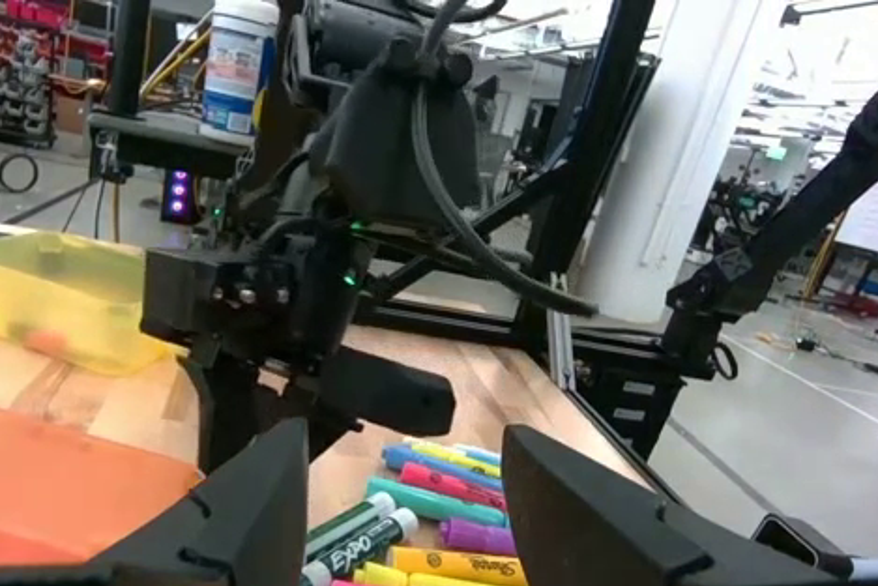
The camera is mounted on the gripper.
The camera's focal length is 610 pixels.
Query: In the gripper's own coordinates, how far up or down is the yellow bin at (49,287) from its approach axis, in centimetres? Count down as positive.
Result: 6.3
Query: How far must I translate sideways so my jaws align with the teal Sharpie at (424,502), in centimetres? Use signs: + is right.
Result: 3.3
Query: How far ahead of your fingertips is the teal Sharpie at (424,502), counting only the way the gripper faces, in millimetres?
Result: 242
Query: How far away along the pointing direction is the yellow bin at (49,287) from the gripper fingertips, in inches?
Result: 13.8
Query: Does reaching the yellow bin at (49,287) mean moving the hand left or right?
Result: left
